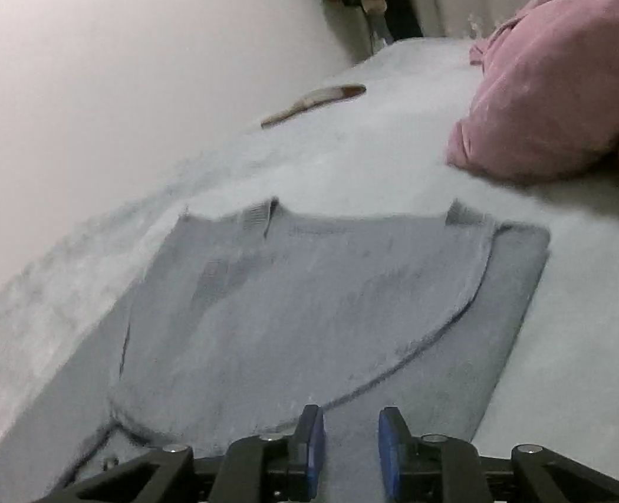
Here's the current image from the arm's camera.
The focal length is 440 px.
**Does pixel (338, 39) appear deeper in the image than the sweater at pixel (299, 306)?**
Yes

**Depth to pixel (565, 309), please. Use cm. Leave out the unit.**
19.3

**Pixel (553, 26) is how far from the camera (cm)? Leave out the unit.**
25.0

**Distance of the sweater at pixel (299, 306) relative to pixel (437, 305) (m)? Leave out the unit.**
0.075

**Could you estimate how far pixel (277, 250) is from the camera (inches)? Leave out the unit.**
11.7

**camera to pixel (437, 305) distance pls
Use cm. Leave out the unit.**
21.0

